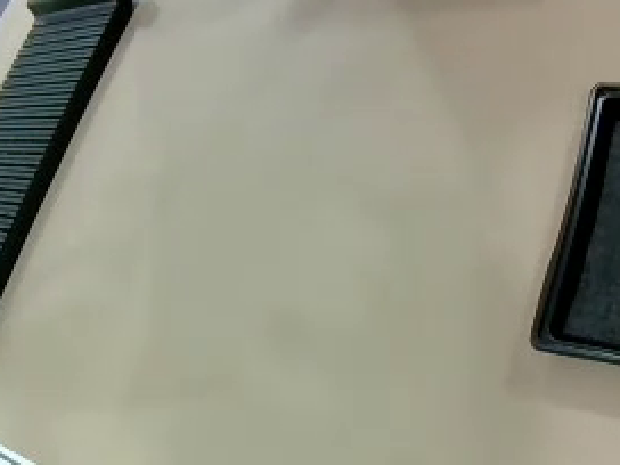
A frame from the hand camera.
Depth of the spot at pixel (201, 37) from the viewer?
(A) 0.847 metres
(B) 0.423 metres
A
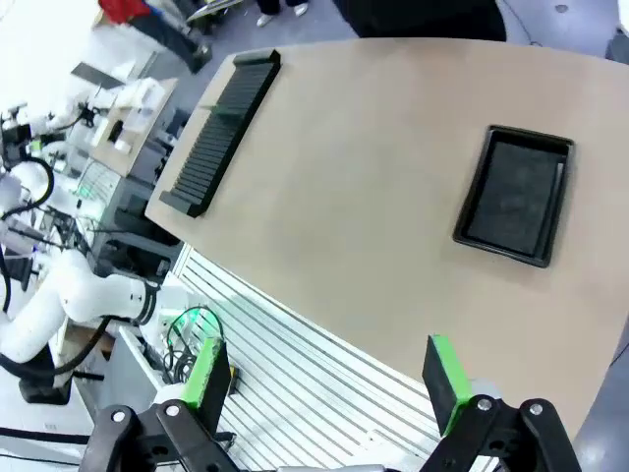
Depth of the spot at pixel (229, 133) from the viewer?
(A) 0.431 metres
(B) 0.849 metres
B
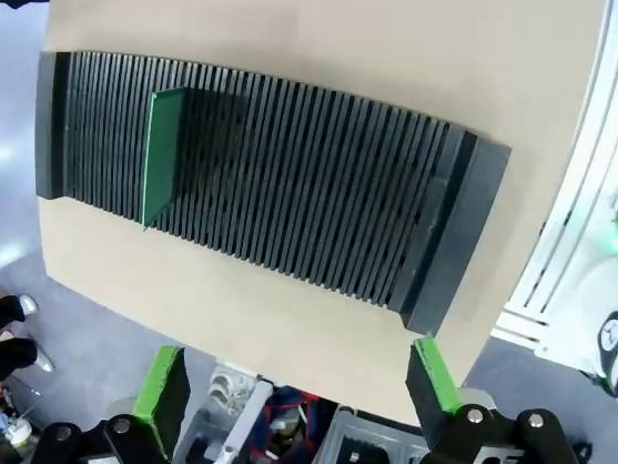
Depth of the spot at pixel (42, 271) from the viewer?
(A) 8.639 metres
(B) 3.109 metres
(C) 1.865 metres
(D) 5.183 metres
C
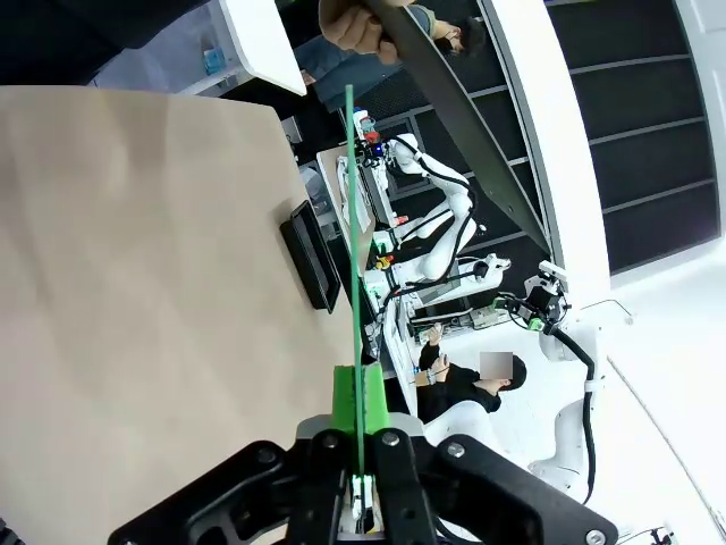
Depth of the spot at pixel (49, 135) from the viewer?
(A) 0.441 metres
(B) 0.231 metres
B
